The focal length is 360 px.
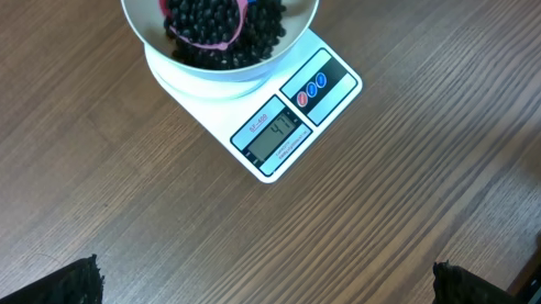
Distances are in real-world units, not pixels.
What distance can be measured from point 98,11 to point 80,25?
0.025 m

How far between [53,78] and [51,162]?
0.092 meters

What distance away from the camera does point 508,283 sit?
361 mm

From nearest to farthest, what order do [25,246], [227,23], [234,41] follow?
[227,23] → [234,41] → [25,246]

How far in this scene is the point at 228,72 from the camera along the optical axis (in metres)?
0.284

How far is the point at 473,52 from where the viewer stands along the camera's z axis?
0.404 metres

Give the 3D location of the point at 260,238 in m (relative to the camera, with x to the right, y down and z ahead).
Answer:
(-0.011, 0.088, 0.361)

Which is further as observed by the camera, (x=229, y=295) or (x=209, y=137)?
(x=209, y=137)

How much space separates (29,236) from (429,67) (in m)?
0.459

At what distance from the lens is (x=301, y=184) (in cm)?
37.1

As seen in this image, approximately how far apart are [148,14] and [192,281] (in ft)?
0.848

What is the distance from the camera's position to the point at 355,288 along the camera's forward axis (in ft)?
1.167

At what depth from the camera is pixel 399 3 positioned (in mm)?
411

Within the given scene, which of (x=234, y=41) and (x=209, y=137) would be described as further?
(x=209, y=137)

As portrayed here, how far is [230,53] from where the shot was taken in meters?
0.336

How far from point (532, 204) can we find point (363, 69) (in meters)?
0.233

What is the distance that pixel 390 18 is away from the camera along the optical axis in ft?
1.338

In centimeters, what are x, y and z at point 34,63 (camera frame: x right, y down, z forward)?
(-25.6, -9.7, 38.7)

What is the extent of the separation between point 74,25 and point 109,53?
0.172 ft

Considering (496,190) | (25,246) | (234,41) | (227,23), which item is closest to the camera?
(227,23)

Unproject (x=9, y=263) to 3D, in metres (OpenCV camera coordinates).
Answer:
(-0.257, 0.111, 0.350)

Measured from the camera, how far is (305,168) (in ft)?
1.228
